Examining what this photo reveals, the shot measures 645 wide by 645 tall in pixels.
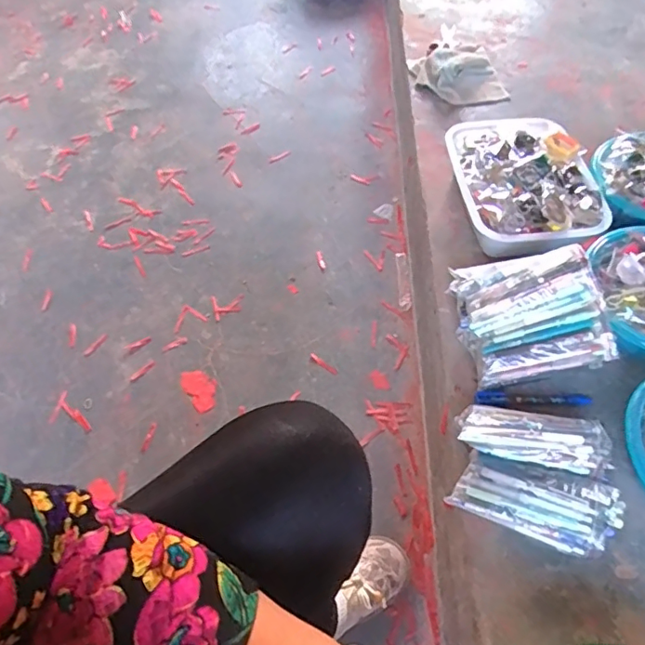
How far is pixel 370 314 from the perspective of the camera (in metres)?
1.005

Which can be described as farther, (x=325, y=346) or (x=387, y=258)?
(x=387, y=258)

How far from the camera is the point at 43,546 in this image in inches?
10.74

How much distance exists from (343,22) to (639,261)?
1.358m

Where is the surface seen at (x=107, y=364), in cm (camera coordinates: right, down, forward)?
(-39.4, 7.7, 95.2)

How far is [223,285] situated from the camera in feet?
3.393

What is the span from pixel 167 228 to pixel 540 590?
0.951 m

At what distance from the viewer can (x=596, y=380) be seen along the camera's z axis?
0.700 m

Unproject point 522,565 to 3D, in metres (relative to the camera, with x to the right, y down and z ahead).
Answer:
(0.226, 0.274, 0.586)

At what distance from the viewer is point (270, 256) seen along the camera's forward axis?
3.554ft

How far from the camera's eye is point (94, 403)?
2.988ft

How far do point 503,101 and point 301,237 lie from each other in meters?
0.505

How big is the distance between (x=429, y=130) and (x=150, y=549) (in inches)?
37.41

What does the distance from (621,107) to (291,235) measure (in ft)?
2.342

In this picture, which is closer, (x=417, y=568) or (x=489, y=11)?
(x=417, y=568)

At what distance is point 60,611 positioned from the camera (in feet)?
0.906

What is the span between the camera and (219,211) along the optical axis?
1158 millimetres

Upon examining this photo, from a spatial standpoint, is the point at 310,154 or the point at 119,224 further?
the point at 310,154

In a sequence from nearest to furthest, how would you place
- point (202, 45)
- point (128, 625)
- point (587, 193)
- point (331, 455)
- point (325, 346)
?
point (128, 625) → point (331, 455) → point (587, 193) → point (325, 346) → point (202, 45)

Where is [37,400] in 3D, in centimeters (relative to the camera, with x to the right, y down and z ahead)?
(-51.2, 13.9, 93.3)

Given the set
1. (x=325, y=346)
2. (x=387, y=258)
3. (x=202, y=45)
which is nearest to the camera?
(x=325, y=346)

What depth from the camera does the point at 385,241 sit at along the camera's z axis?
1104 millimetres

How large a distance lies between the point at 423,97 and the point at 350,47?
21.60 inches
